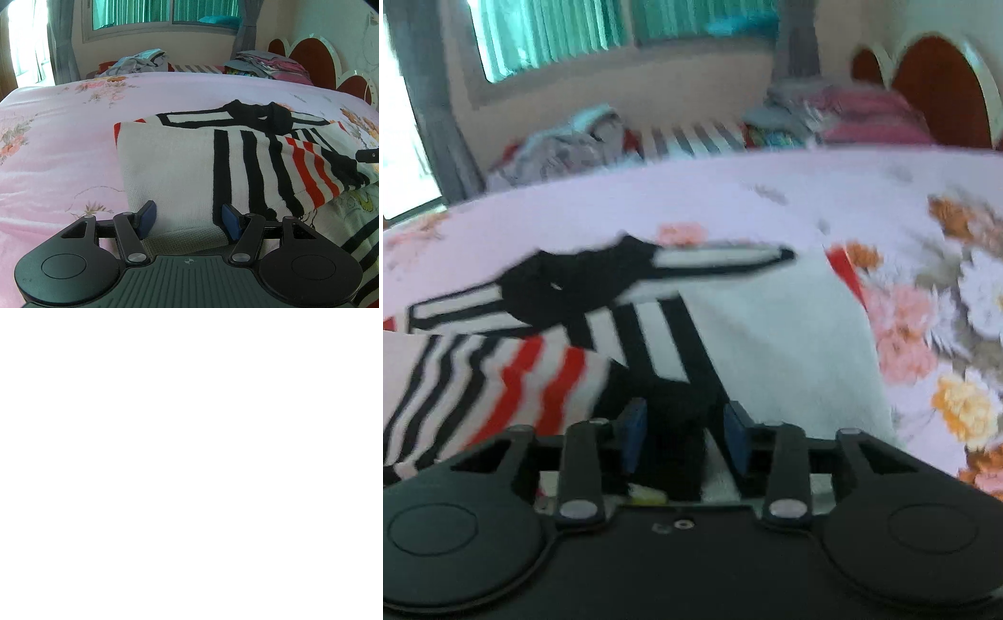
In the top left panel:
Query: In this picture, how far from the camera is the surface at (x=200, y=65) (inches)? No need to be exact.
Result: Approx. 65in.
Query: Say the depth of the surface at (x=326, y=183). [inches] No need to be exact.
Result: Approx. 7in.
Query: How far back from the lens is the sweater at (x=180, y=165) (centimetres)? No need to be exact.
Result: Approx. 19cm.
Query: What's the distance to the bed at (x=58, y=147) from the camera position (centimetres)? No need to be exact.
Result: Approx. 21cm.
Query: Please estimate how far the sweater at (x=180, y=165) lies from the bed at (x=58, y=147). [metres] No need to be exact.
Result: Approx. 0.19m.
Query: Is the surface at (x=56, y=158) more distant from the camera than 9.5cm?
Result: Yes.
